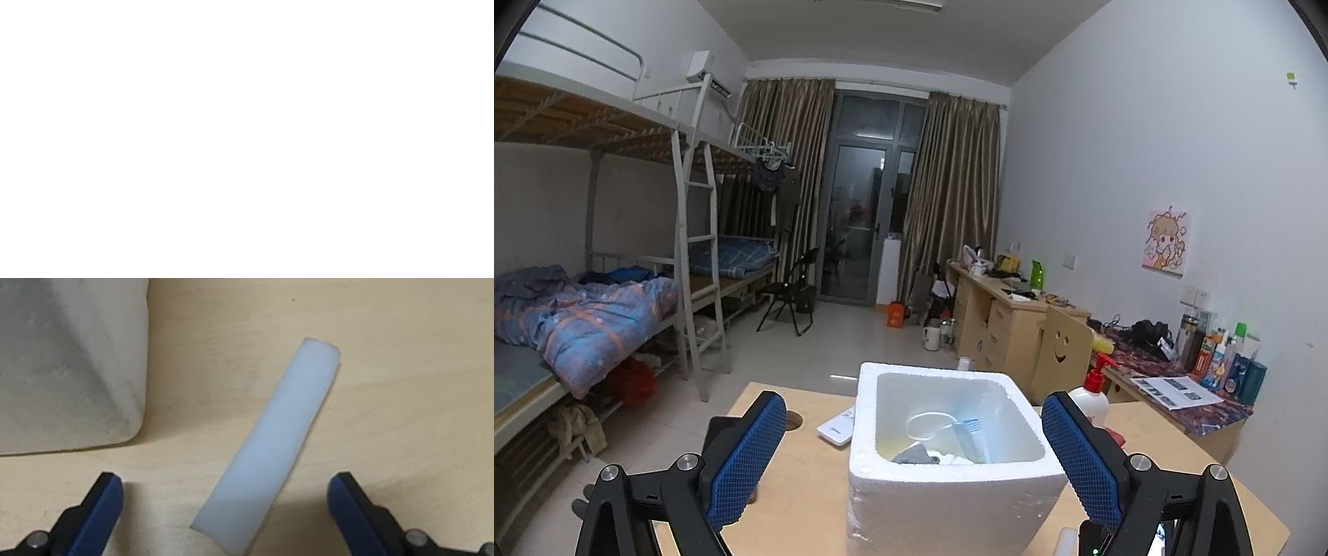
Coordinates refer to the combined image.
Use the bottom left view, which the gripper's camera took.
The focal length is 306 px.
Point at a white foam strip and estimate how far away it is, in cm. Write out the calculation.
Location: (267, 449)
Endpoints: (250, 431), (297, 460)
Size in the image = sqrt((297 - 250)^2 + (460 - 431)^2) = 55 px
Real size: about 2.3 cm
Depth = focal length * real size / size in the image = 306 * 2.3 / 55 = 12.8 cm
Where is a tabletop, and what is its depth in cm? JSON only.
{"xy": [423, 403], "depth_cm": 13.8}
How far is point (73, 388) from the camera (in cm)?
9.3
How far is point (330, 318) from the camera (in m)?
0.174
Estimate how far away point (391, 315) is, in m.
0.176
